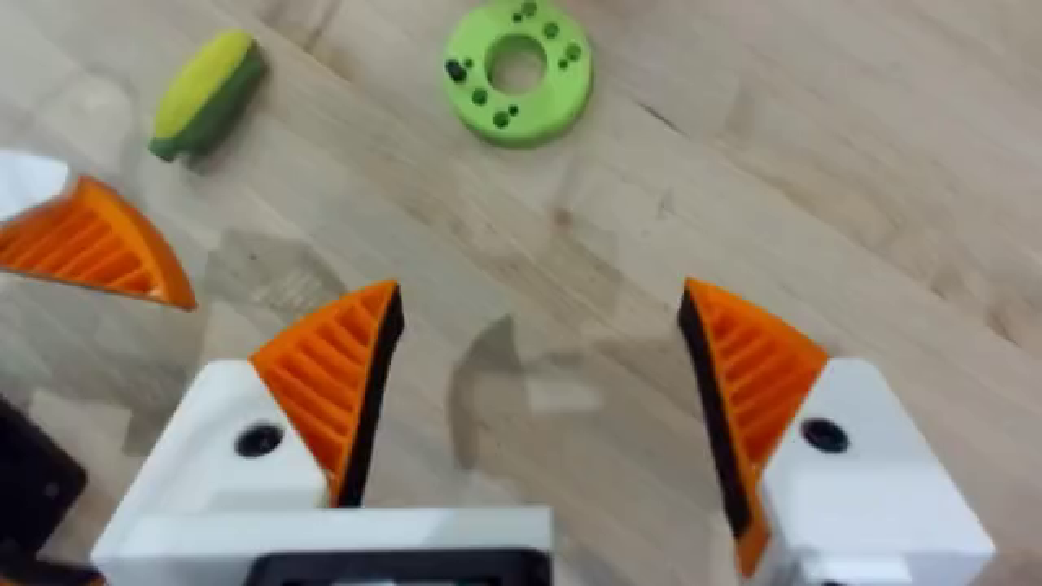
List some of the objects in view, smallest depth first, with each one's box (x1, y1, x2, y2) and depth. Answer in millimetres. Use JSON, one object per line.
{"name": "yellow green toy corn", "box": [148, 31, 269, 161], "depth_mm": 355}
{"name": "green round plastic disc", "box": [443, 0, 593, 146], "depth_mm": 356}

